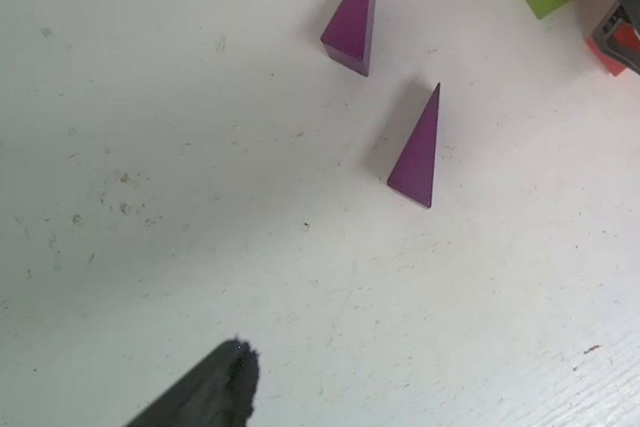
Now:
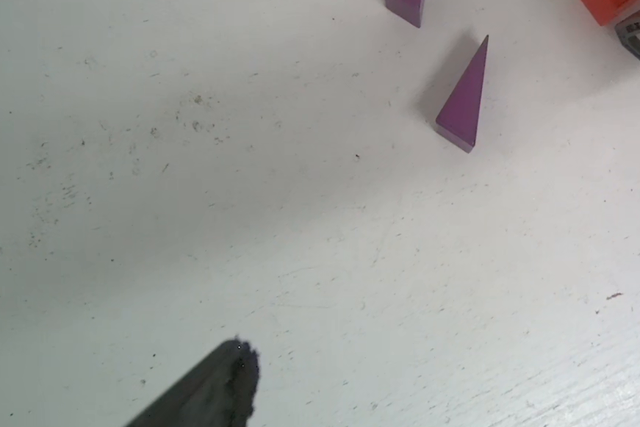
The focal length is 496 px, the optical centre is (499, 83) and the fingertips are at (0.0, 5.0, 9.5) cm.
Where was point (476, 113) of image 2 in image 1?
[432, 165]
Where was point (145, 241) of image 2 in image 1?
[71, 344]
